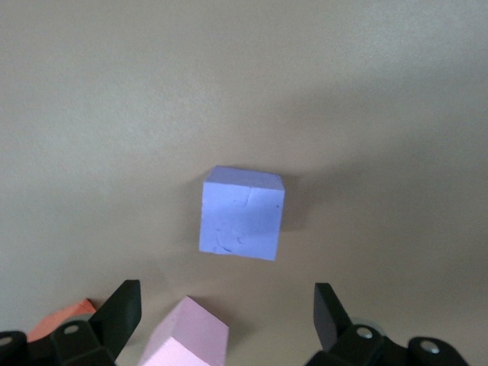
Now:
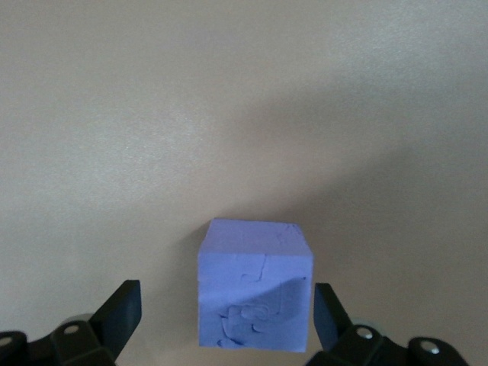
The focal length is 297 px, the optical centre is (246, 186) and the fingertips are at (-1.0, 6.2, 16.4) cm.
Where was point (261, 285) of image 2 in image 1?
[247, 209]
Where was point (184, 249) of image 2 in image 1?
[190, 189]
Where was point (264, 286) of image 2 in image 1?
[248, 210]
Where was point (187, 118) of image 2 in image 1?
[201, 86]
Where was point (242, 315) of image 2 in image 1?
[231, 230]
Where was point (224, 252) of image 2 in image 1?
[221, 183]
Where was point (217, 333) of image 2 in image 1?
[213, 242]
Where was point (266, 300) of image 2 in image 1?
[249, 220]
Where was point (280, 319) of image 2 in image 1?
[258, 235]
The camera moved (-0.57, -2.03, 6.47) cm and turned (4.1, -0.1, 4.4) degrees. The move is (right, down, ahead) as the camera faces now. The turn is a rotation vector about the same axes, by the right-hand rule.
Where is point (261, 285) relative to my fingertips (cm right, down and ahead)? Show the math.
Match in image 1: (247, 209)
Lens distortion: small
Without the rotation = (247, 209) rotated by (-4.1, 0.1, -4.4) degrees = (250, 230)
Disparity in y = 230 - 285 = -55 px
Pixels from centre = 230 - 186 = 44 px
Depth = (focal length * move down - pixels from centre * move ahead) / disparity = (297 * (-2.03) - 44 * 6.47) / (-55) = (-602.91 - 284.68) / (-55) = -887.59 / (-55) = 16.1 cm
Right of the camera = (x - centre x) * depth / focal length = (261 - 246) * 16.1 / 297 = 0.8 cm
Down from the camera = (y - centre y) * depth / focal length = (285 - 186) * 16.1 / 297 = 5.4 cm
Offset = (right, down, depth) - fingertips = (0.8, 5.4, 16.1) - (-1.0, 6.2, 16.4) = (1.8, -0.8, -0.3) cm
Is that point where the fingertips would close? yes
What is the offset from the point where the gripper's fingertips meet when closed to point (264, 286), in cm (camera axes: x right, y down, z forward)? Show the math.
Match in image 1: (248, 210)
Lens distortion: small
Without the rotation = (248, 210) rotated by (-4.1, 0.1, -4.4) degrees = (251, 231)
Disparity in y = 231 - 286 = -55 px
Pixels from centre = 231 - 186 = 45 px
Depth = (focal length * move down - pixels from centre * move ahead) / disparity = (297 * (-2.03) - 45 * 6.47) / (-55) = (-602.91 - 291.15) / (-55) = -894.06 / (-55) = 16.3 cm
Right of the camera = (x - centre x) * depth / focal length = (264 - 246) * 16.3 / 297 = 1.0 cm
Down from the camera = (y - centre y) * depth / focal length = (286 - 186) * 16.3 / 297 = 5.5 cm
Offset = (right, down, depth) - fingertips = (1.0, 5.5, 16.3) - (-1.0, 6.2, 16.4) = (2.0, -0.7, -0.1) cm
Is that point where the fingertips would close? maybe
